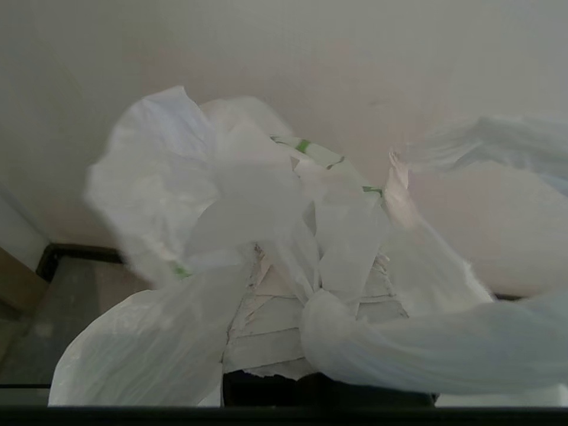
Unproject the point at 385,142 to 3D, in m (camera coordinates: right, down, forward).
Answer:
(0.117, -0.081, 0.446)

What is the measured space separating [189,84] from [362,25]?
18.9cm

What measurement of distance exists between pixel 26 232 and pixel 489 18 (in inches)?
31.71

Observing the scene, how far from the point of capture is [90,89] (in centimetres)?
43.0

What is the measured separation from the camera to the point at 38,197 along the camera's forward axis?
0.65 m

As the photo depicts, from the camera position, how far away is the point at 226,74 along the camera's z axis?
0.39 meters

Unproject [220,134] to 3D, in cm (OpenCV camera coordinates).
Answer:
(-4.0, -4.9, 23.9)

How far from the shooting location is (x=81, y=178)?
1.919 ft

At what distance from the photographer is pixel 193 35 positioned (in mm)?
362

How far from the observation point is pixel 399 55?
1.161ft

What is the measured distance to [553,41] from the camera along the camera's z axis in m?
0.33

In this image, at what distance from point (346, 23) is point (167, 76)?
7.56 inches

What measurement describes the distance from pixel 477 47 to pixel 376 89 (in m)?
0.09

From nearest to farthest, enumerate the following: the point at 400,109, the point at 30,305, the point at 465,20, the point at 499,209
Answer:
the point at 465,20 → the point at 400,109 → the point at 499,209 → the point at 30,305

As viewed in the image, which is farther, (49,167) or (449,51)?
(49,167)

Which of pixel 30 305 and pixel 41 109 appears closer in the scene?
pixel 41 109

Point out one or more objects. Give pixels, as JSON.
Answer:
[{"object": "trash bag", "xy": [161, 177]}]

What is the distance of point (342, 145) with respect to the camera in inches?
18.02
